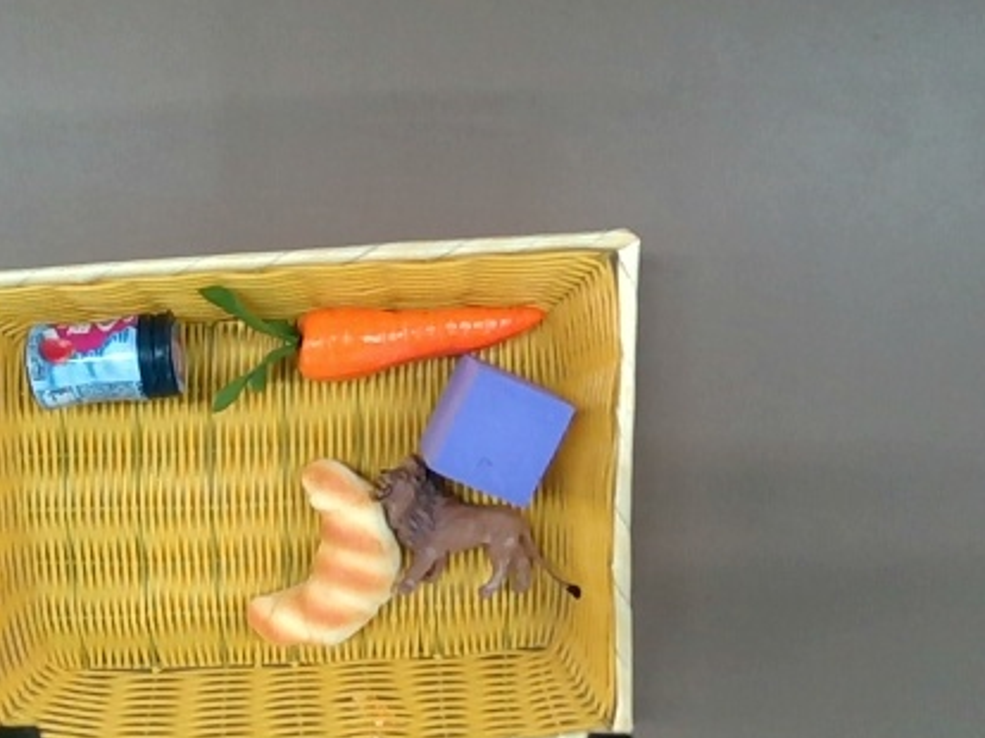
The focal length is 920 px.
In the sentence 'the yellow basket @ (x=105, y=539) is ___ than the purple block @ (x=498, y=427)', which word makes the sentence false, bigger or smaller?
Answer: smaller
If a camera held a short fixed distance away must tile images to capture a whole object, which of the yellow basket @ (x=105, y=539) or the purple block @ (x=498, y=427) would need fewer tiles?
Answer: the purple block
